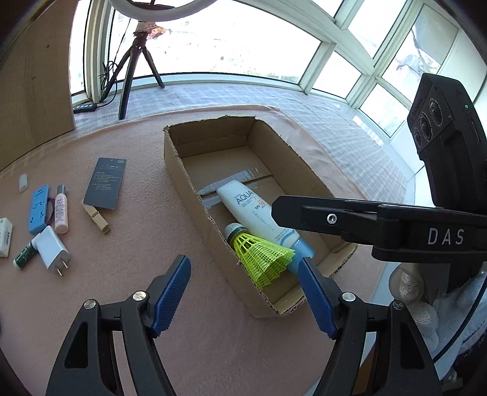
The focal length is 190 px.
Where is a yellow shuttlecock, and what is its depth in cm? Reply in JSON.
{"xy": [264, 259], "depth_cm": 16.4}
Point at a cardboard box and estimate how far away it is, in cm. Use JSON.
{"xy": [207, 153], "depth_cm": 29.5}
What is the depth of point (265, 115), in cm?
45.8
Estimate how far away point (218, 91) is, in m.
0.477
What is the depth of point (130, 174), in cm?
23.2
